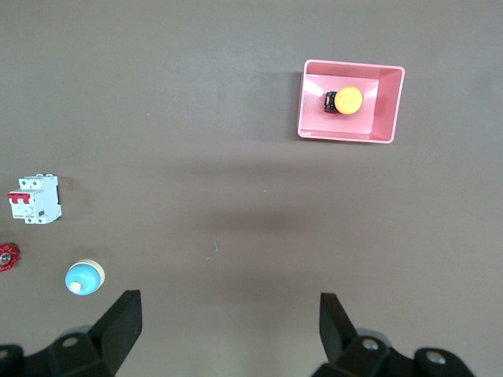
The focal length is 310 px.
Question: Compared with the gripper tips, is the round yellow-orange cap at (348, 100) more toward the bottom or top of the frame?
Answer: top

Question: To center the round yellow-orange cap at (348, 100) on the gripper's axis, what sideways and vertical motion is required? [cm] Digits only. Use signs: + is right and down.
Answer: [14.8, -15.5]

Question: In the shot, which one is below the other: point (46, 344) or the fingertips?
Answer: point (46, 344)

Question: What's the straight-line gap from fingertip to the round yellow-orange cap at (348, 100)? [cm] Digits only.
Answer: 35.6

